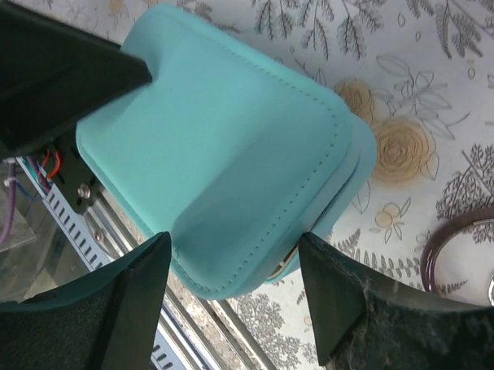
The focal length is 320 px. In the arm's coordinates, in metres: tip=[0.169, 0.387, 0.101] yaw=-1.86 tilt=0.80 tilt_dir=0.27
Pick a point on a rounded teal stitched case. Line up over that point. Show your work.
Rounded teal stitched case: at (227, 154)
Where the gripper would land: (234, 238)
Gap right in the picture: about -0.005 m
Gap up in the picture: about 0.039 m
Picture right, in the arm's axes = (cos(yaw), sin(yaw)) = (cos(-1.86), sin(-1.86)) = (-0.285, -0.958)
Picture up, in the arm's axes = (-sin(yaw), cos(yaw)) = (0.958, -0.285)
Move = gap right * picture right + gap up * picture up = -0.005 * (-0.285, -0.958) + 0.039 * (0.958, -0.285) = (0.039, -0.006) m
Goal = tip + move = (0.169, 0.387) + (0.039, -0.006) = (0.208, 0.381) m
Distance to move = sqrt(0.039^2 + (-0.006)^2) = 0.039 m
Already lined up (within 0.02 m)? 0.039 >= 0.02, so no
